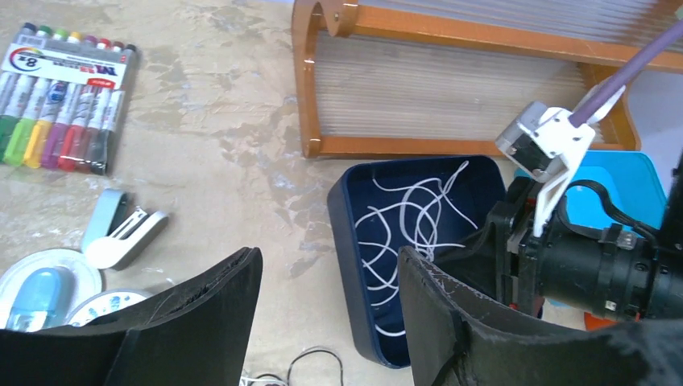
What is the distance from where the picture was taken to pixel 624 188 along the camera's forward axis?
494 millimetres

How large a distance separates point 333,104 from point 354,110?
0.027 metres

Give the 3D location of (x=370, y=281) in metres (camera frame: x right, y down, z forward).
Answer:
(0.024, 0.088, 0.356)

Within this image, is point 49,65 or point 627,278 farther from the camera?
point 49,65

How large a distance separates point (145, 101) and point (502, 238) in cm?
35.1

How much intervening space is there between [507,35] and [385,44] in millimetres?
196

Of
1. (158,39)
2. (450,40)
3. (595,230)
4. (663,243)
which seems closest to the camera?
(663,243)

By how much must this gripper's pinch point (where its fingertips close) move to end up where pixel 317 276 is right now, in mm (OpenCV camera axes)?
(-21, 55, 197)

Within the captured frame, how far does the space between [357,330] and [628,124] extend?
1.643 feet

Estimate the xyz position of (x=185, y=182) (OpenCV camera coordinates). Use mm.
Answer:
(-156, -14, 335)

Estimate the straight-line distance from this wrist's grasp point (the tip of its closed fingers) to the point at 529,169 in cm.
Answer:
14.0

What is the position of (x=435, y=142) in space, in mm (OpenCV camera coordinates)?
(105, -63, 410)

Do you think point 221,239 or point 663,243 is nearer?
point 663,243

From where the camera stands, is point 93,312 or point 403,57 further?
point 403,57

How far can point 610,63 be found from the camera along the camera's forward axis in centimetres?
33.5

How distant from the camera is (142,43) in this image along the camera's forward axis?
0.363 meters

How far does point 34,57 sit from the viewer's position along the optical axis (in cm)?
31.4

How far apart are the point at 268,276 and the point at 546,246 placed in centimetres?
23.6

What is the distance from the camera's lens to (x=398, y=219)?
0.388 metres

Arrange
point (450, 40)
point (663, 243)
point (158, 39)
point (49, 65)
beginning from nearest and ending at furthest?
point (663, 243)
point (450, 40)
point (49, 65)
point (158, 39)

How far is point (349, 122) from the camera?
15.92 inches

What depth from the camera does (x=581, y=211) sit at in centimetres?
47.6

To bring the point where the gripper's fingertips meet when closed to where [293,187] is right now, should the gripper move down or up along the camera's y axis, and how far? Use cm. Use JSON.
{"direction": "up", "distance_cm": 3.4}

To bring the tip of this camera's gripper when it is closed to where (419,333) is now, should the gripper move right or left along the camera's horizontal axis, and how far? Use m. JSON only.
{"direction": "right", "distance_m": 0.030}

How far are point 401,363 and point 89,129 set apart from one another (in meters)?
0.351

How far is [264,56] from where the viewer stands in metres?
0.402

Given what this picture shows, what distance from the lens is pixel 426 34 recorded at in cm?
26.6
